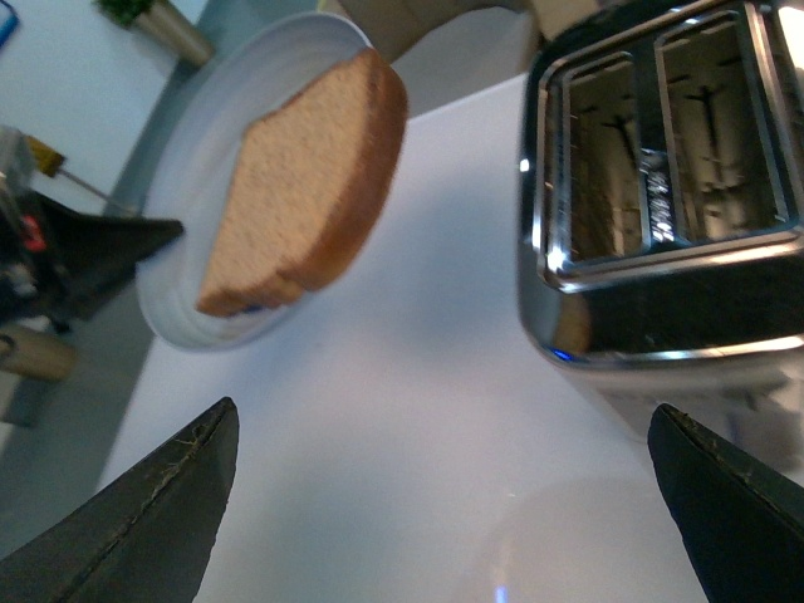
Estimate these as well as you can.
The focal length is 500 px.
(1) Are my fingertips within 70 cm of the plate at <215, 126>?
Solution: Yes
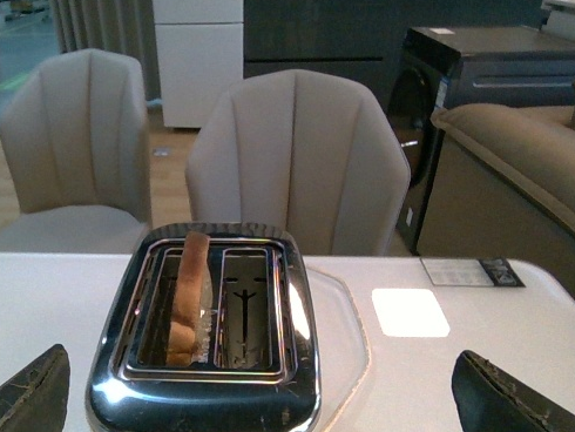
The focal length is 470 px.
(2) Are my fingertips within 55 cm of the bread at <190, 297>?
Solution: Yes
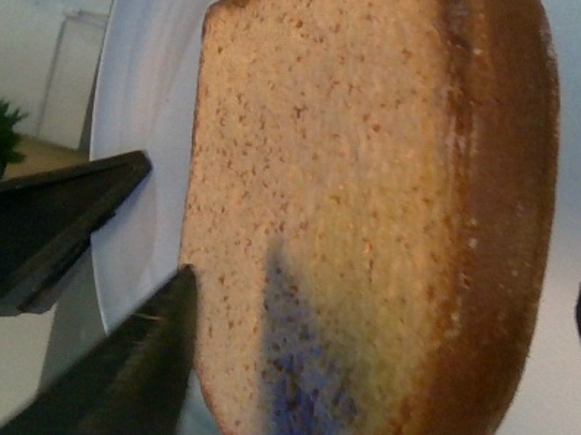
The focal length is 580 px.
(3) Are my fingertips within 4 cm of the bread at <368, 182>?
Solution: Yes
